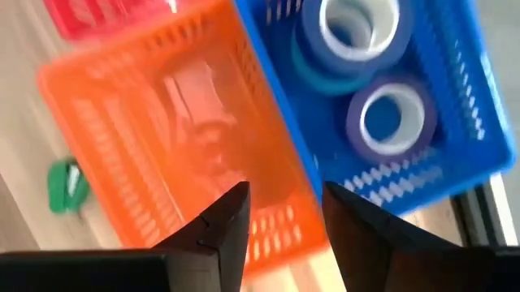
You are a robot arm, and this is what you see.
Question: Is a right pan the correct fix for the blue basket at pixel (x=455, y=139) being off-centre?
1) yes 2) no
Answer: 1

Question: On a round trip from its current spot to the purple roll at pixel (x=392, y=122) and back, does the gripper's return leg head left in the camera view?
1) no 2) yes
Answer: 2

